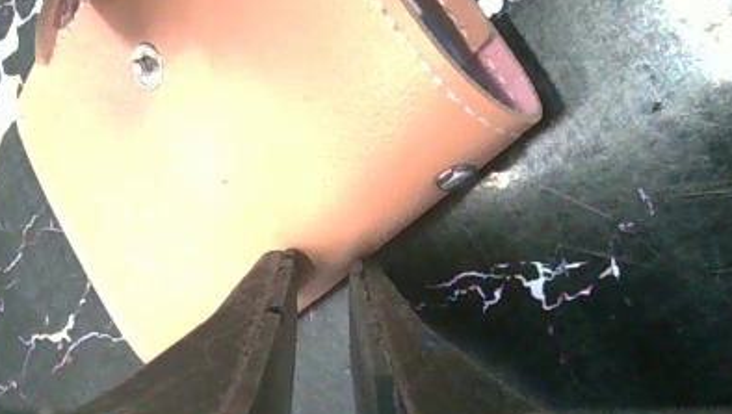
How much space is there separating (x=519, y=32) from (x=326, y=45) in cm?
3.0

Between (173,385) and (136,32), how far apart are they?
87 mm

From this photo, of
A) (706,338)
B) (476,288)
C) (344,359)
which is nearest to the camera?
(706,338)

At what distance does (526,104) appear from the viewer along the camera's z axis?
12.1cm

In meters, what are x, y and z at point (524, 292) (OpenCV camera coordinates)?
(0.026, 0.014, 0.134)

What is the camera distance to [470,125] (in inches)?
4.61

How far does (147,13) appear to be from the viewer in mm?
148

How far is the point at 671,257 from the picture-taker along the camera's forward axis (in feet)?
0.388

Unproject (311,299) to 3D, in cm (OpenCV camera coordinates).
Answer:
(-1.0, 1.8, 15.3)

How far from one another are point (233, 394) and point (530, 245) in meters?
0.064

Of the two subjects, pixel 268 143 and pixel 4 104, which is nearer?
pixel 268 143

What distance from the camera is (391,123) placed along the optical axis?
0.398 feet

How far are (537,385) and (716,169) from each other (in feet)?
0.154

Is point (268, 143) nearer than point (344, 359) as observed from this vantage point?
Yes

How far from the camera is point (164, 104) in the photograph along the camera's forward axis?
151mm

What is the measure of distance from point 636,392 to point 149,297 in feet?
0.320

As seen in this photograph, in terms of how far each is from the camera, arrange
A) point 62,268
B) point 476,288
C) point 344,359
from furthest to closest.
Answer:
point 62,268
point 344,359
point 476,288

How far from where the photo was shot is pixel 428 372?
0.090 m

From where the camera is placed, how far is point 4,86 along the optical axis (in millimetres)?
218

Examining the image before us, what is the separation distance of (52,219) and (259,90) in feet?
0.356

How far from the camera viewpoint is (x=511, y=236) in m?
0.134

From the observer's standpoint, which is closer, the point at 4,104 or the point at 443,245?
the point at 443,245

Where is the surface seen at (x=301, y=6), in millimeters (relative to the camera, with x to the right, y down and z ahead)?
(-10, -32, 126)
